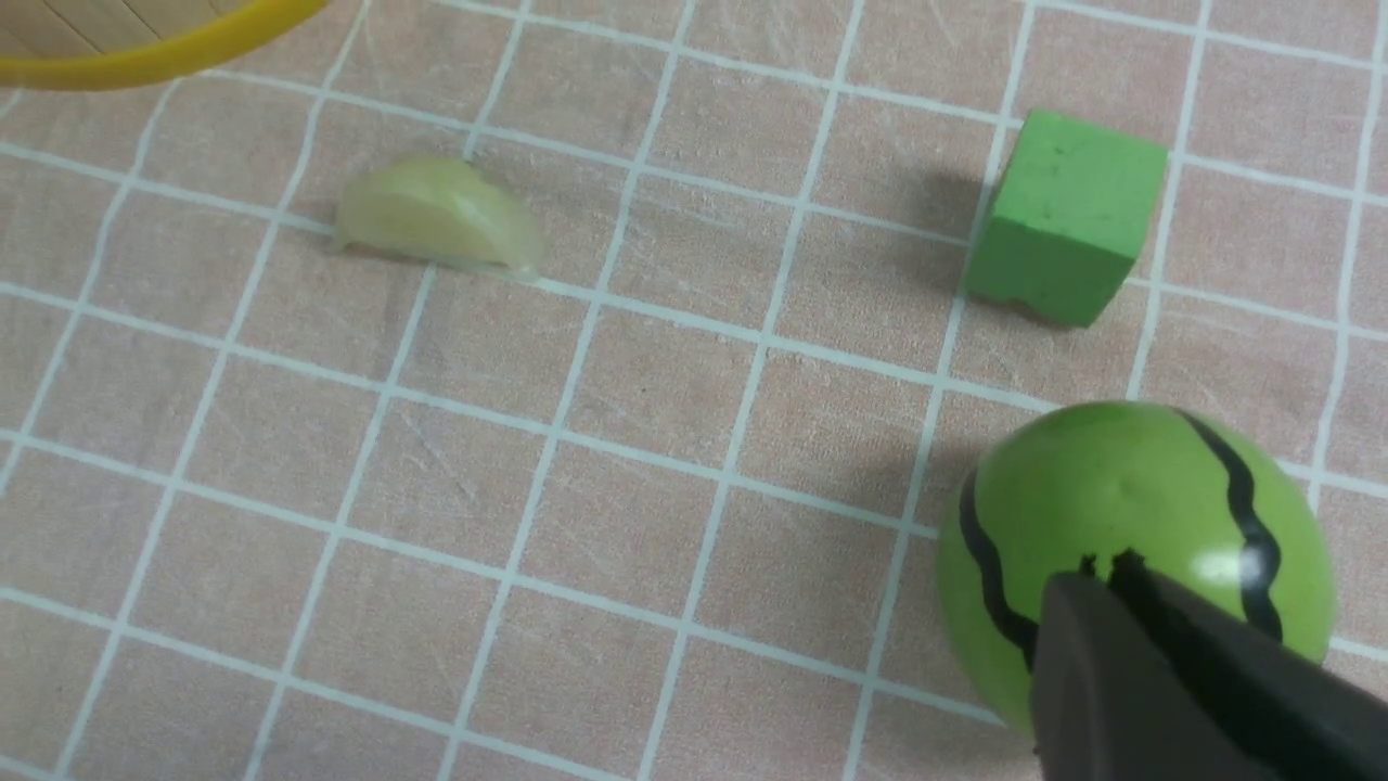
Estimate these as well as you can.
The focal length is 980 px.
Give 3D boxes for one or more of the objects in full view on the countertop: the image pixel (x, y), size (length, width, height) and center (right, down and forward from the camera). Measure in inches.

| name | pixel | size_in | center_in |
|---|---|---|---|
| green cube | [1069, 217] | [1.6, 1.4, 1.5] | [3.6, -1.6, 9.8] |
| pale green wedge | [441, 210] | [2.2, 0.9, 1.0] | [-2.7, -1.9, 10.7] |

